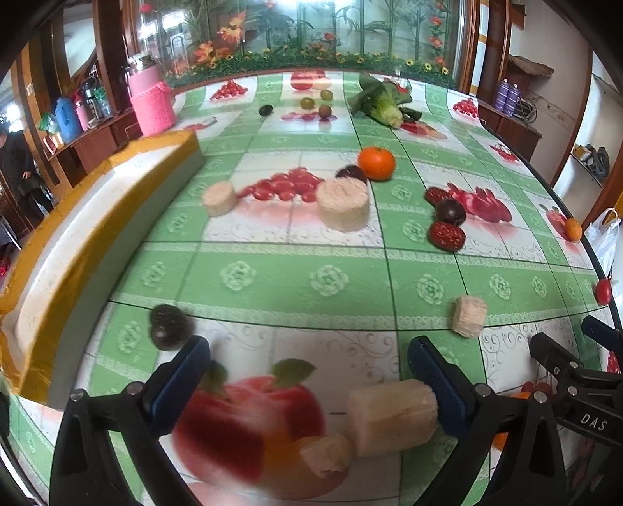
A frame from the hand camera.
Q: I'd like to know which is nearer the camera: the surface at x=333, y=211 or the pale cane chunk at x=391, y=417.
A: Closer: the pale cane chunk at x=391, y=417
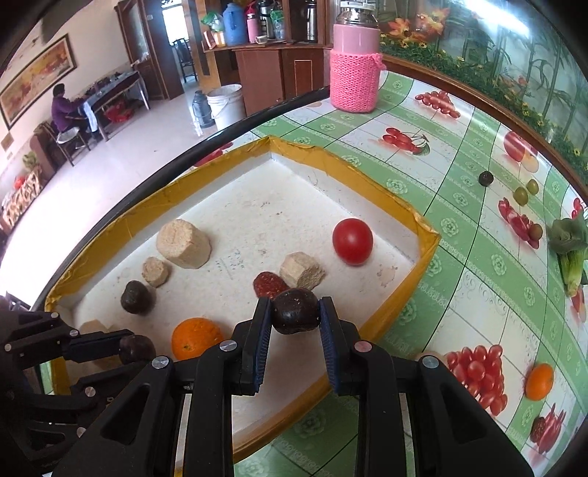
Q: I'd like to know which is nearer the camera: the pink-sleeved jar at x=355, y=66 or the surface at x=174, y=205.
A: Closer: the surface at x=174, y=205
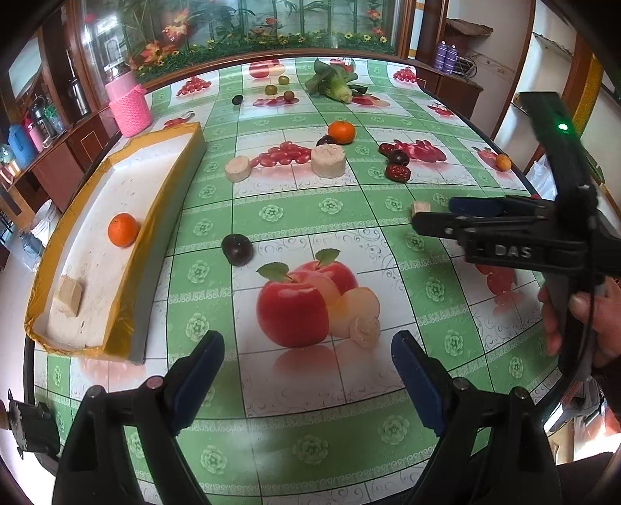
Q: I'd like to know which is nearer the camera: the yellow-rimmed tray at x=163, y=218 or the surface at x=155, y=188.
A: Closer: the yellow-rimmed tray at x=163, y=218
